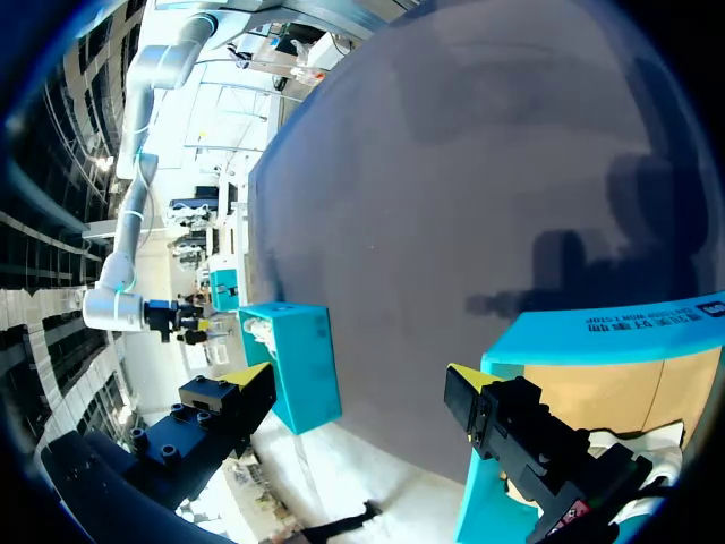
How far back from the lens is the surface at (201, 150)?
Roughly 316.8 centimeters
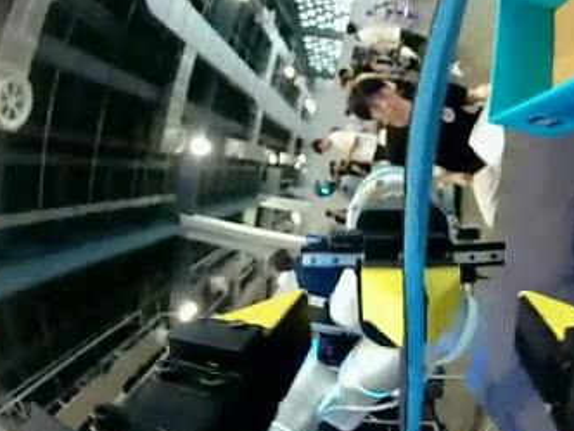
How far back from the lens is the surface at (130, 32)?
Roughly 473.9 centimeters
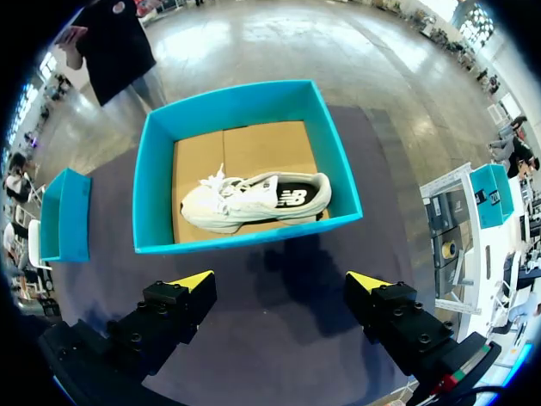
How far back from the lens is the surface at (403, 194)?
Roughly 39.6 centimeters
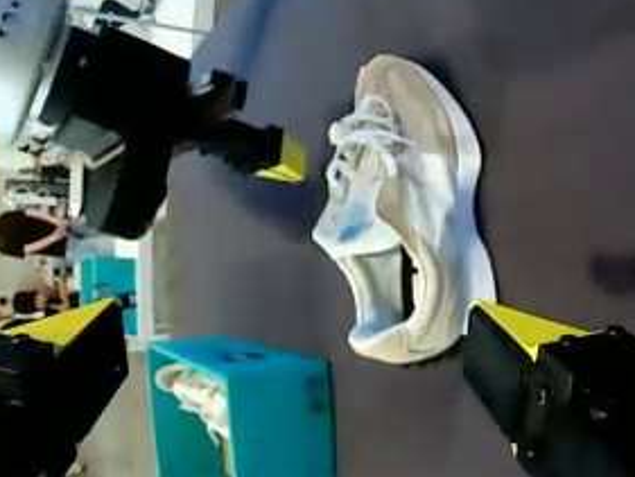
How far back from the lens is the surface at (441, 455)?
Roughly 44.0 centimeters
